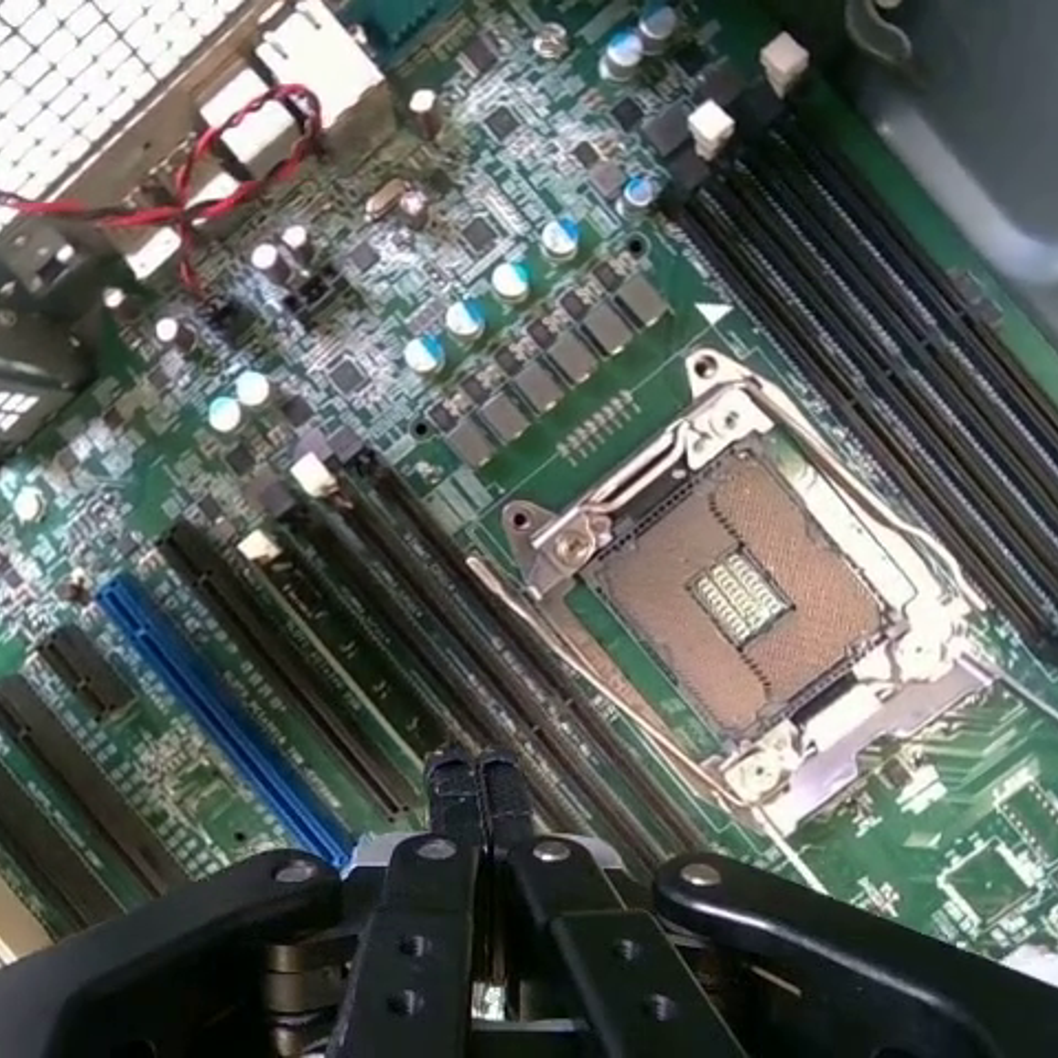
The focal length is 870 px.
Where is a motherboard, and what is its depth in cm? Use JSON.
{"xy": [369, 397], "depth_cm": 21.3}
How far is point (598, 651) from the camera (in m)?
0.210
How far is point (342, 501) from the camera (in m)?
0.206
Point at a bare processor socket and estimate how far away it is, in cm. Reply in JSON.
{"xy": [741, 598], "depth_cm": 20.6}
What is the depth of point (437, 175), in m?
0.208
